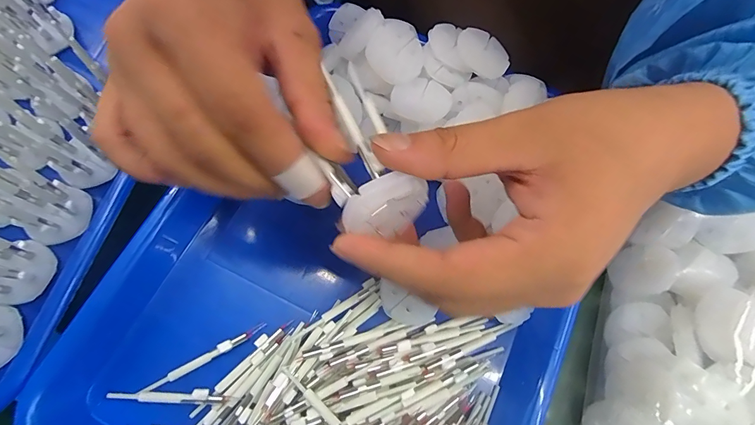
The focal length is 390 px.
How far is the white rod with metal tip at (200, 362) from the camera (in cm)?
22.3
